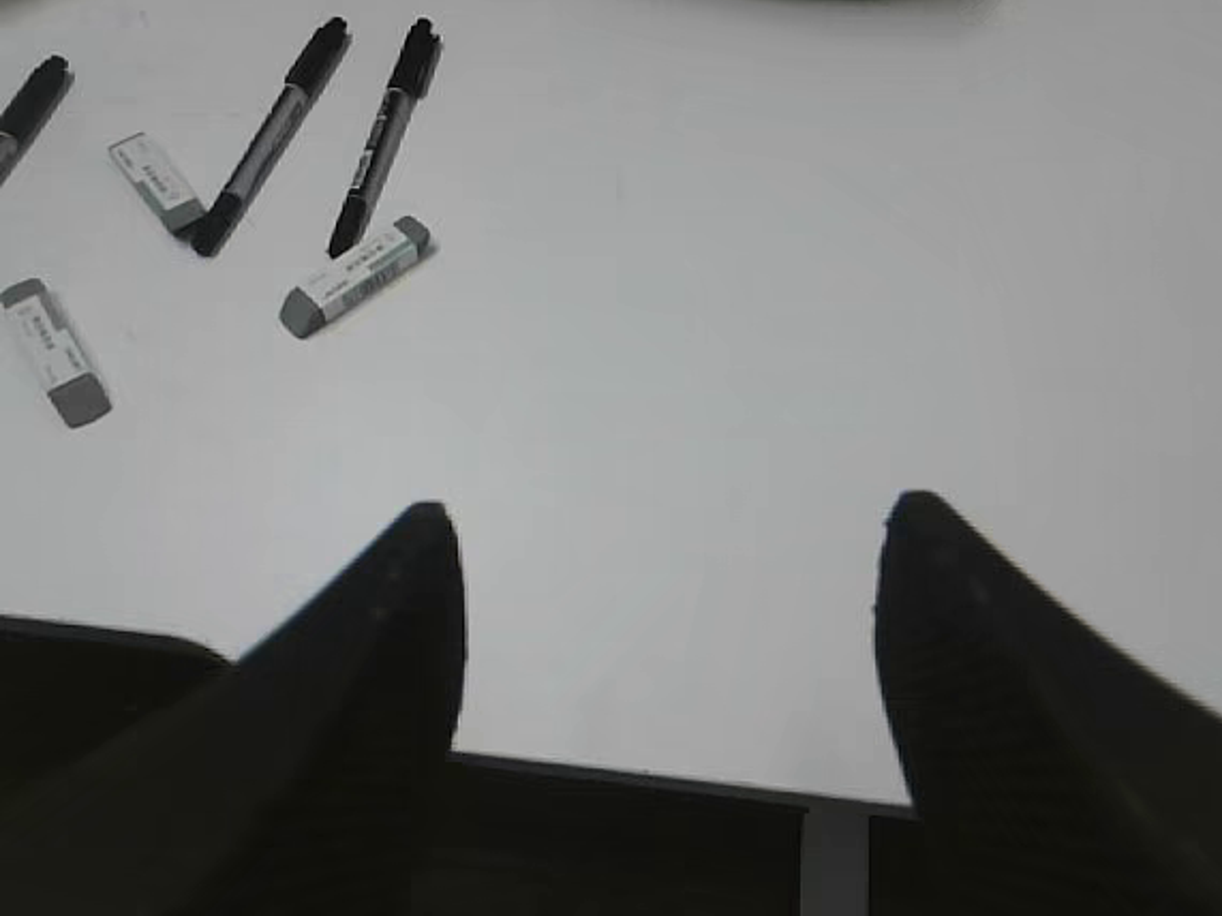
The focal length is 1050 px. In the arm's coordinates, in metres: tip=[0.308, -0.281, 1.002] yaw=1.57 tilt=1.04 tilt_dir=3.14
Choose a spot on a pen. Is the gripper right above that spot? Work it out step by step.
Pen: at (411, 75)
Spot straight below the gripper: (670, 896)
Gap right in the picture ≈ -0.106 m
Gap up in the picture ≈ 0.313 m
Picture right, in the arm's axes = (cos(yaw), sin(yaw)) = (cos(1.57), sin(1.57)) = (0.001, 1.000)
Picture up, in the arm's axes = (-sin(yaw), cos(yaw)) = (-1.000, 0.001)
Move = gap right * picture right + gap up * picture up = -0.106 * (0.001, 1.000) + 0.313 * (-1.000, 0.001) = (-0.313, -0.106) m
Target = tip + move = (0.308, -0.281) + (-0.313, -0.106) = (-0.005, -0.387) m
Length of the move = sqrt((-0.313)^2 + (-0.106)^2) = 0.330 m
Lined up (within 0.02 m)? 0.330 >= 0.02, so no
